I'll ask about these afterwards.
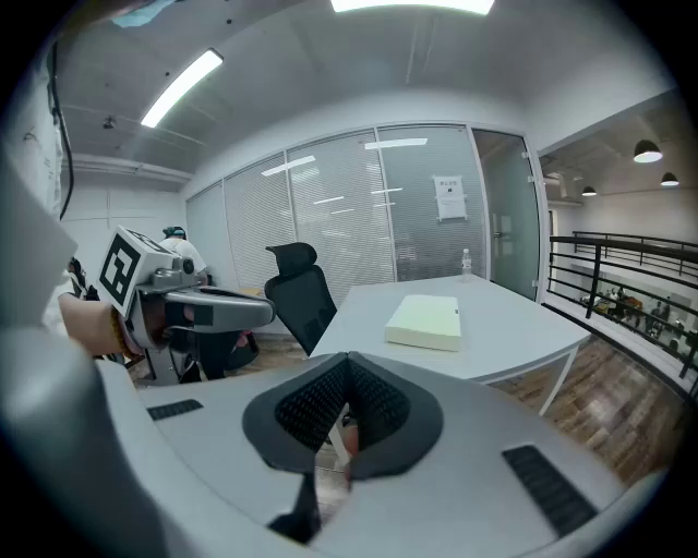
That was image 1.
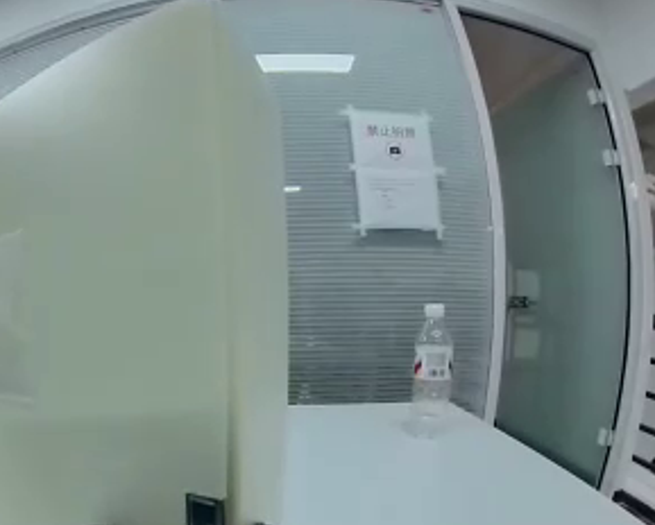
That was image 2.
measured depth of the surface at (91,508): 0.2 feet
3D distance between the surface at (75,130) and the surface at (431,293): 4.6 feet
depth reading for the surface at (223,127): 0.3 feet
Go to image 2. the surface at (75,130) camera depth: 0.3 feet
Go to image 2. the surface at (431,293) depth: 4.6 feet
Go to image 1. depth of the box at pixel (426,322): 1.7 feet
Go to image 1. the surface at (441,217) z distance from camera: 5.2 feet
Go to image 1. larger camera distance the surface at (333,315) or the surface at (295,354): the surface at (295,354)
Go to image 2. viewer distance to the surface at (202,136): 0.3 feet
